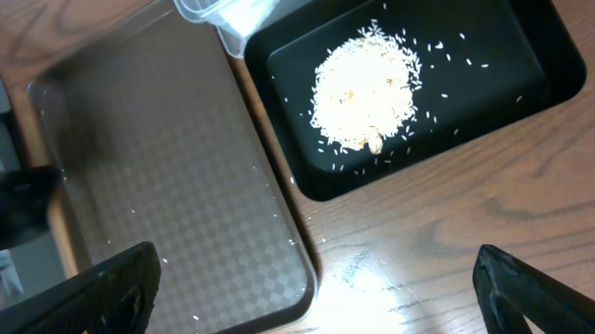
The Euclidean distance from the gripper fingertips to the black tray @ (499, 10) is 33.4 cm.
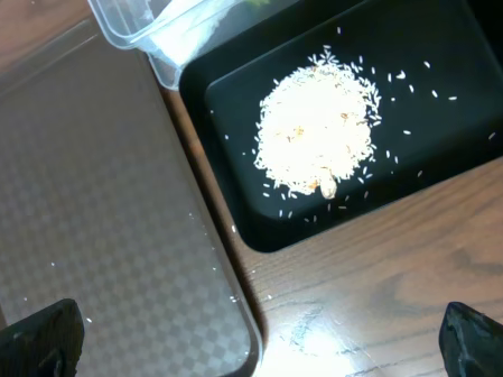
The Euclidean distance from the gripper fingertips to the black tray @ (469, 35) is 33.4 cm.
